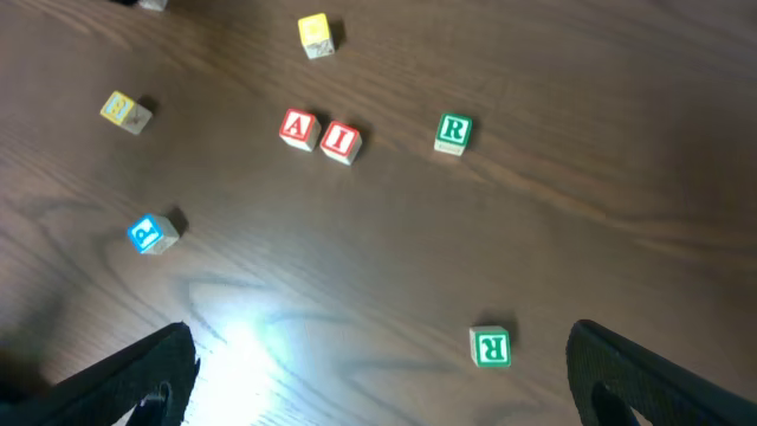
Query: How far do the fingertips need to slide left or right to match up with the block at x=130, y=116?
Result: 0.267 meters to the left.
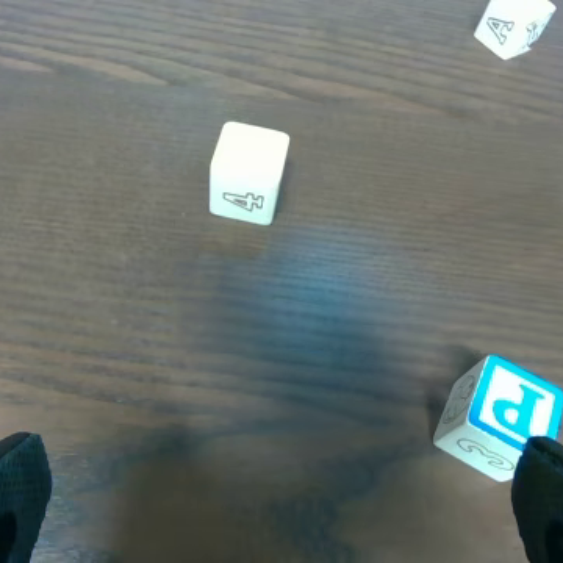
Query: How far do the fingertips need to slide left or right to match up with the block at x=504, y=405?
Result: 0.078 meters to the right.
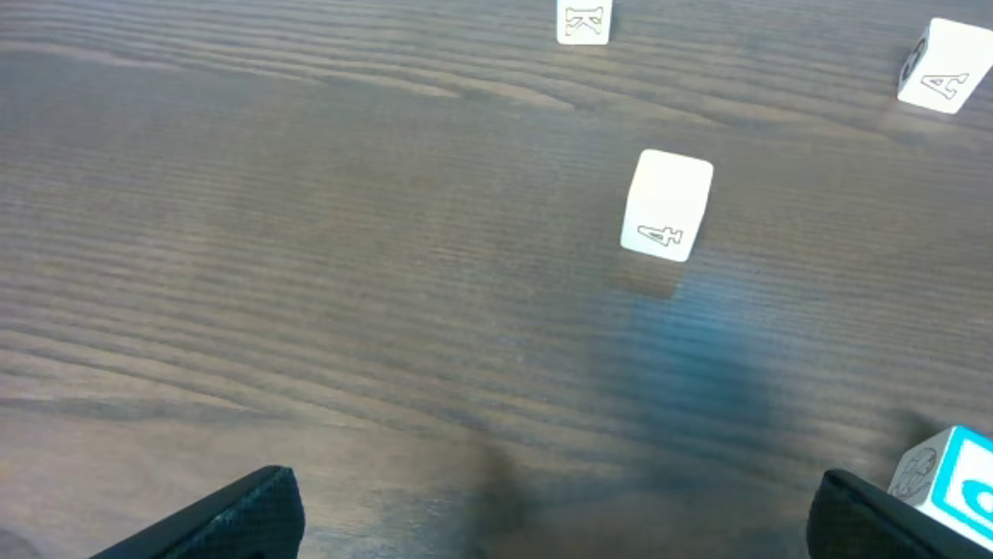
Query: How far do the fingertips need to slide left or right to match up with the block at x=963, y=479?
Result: 0.119 meters to the right.
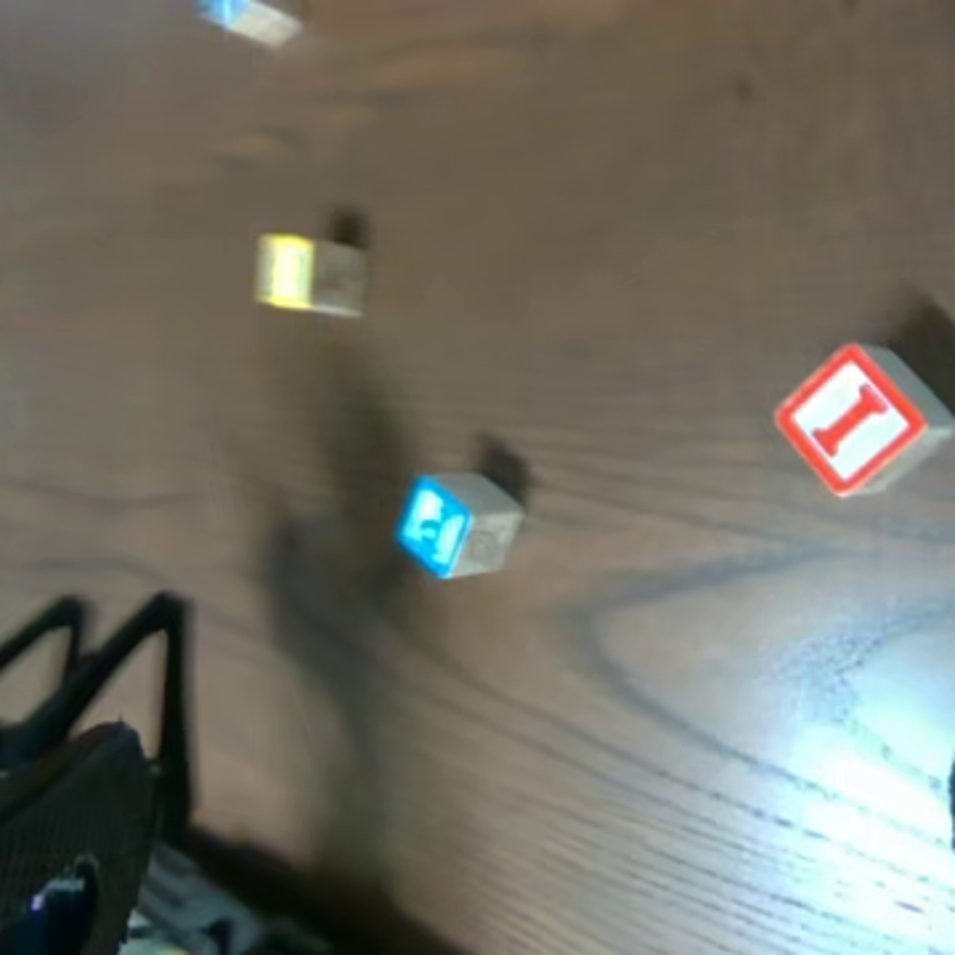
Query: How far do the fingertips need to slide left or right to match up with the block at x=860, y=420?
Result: 0.081 meters to the right.
